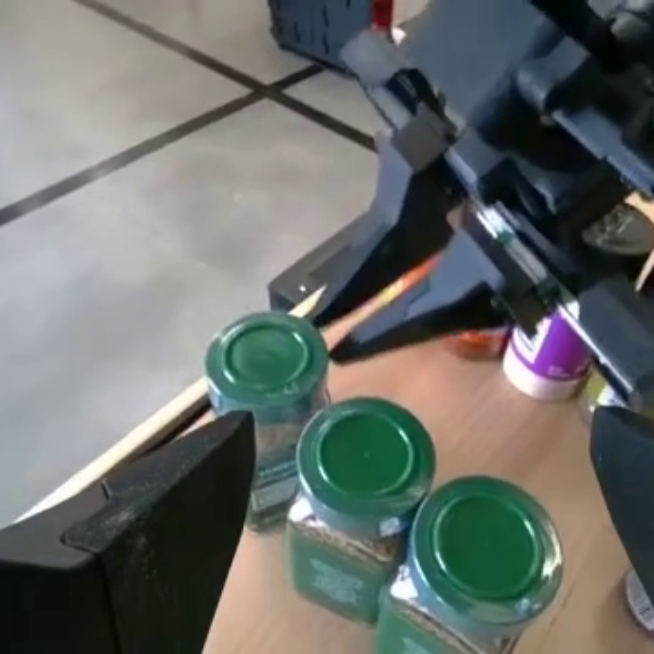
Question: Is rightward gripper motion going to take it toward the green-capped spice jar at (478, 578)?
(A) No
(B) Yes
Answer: B

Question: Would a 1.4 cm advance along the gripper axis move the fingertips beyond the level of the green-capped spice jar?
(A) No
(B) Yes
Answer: A

